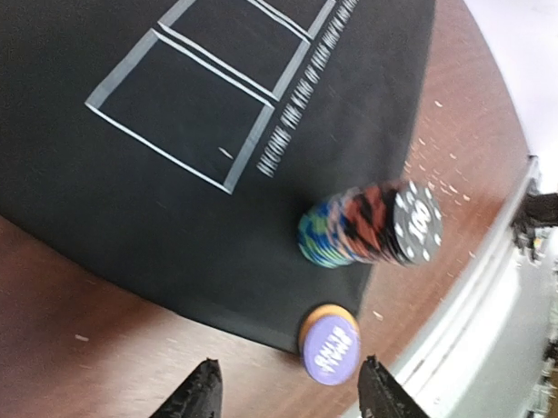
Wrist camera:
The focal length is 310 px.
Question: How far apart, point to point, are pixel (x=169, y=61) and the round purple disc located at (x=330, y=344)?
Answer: 20.7 centimeters

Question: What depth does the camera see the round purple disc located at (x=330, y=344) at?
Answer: 17.9 centimeters

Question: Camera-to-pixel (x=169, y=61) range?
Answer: 17.0 centimeters

